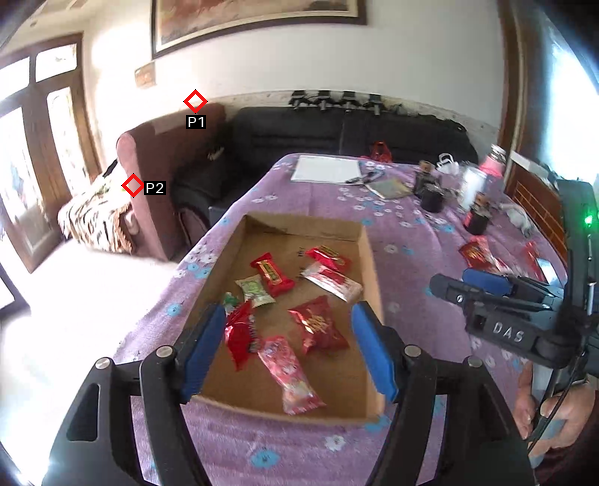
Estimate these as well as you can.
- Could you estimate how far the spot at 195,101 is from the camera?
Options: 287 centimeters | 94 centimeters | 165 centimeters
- 165 centimeters
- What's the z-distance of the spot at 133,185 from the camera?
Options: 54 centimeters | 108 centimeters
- 108 centimeters
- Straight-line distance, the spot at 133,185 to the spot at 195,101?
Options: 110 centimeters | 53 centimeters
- 110 centimeters
